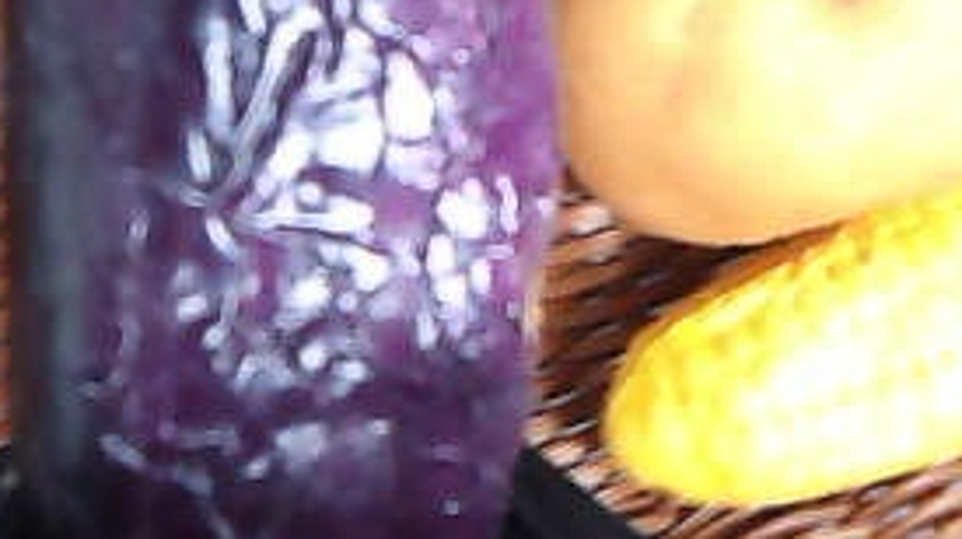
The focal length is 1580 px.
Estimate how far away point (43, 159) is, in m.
0.101
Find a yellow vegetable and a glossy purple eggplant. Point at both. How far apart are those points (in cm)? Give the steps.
Yellow vegetable: at (907, 337), depth ~ 22.3 cm
Glossy purple eggplant: at (285, 162), depth ~ 9.7 cm
Offset in the image plane ~ 9.2 cm
Depth offset = 22.3 - 9.7 = 12.6 cm
Straight-line distance = sqrt(offset in the image plane**2 + depth offset**2) = sqrt(9.2**2 + 12.6**2) = 15.6 cm
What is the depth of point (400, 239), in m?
0.099
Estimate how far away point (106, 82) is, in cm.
9.8
